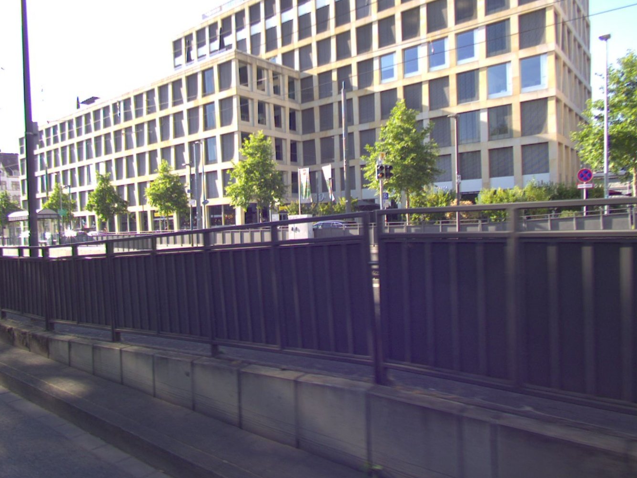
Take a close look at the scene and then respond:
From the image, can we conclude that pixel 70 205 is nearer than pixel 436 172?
No

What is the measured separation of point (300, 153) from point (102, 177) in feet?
78.2

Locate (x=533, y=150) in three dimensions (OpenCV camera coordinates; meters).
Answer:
(18.65, -7.54, 43.30)

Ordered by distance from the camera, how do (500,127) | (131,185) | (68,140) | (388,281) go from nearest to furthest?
(388,281)
(500,127)
(131,185)
(68,140)

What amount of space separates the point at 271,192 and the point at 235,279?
85.5 feet

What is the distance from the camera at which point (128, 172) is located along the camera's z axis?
62.0 m

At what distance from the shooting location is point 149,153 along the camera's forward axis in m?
59.1

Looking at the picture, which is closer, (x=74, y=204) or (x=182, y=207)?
(x=182, y=207)

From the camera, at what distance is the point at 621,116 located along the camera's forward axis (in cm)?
2454

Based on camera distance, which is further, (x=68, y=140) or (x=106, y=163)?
(x=68, y=140)

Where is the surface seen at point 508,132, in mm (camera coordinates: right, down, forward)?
(16956, -9351, 44483)

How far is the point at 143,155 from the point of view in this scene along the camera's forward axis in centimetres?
5974

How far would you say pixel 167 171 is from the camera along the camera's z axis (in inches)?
1860

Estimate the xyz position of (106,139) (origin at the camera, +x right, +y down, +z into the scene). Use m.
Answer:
(-30.12, -13.70, 64.92)

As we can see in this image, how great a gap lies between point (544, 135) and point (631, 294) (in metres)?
45.0

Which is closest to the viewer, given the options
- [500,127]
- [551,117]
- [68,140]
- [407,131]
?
[407,131]

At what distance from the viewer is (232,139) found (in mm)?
50032

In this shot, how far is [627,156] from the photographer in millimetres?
25031

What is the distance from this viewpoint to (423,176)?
99.1 ft

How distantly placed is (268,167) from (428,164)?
538 inches

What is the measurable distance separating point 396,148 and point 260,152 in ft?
44.4

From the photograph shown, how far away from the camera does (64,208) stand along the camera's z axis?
6084 cm

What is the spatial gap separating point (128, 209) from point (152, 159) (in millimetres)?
7941
